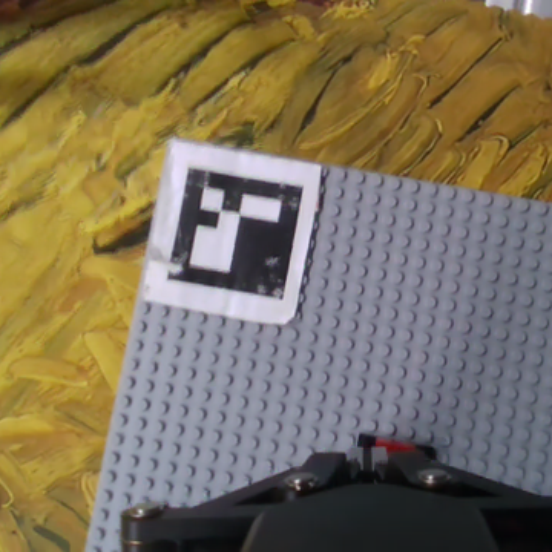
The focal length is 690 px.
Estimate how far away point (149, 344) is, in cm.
29.3
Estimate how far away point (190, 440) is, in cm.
29.1
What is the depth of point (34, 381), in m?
0.294
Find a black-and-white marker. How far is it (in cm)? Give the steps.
Position in the image: (238, 197)
Endpoints: (216, 313), (246, 153)
Size in the image = sqrt((246 - 216)**2 + (313 - 153)**2) = 163 px
Physical size ~ 6.9 cm
Distance from the camera = focal length * physical size / size in the image = 690 * 6.9 / 163 = 29.2 cm
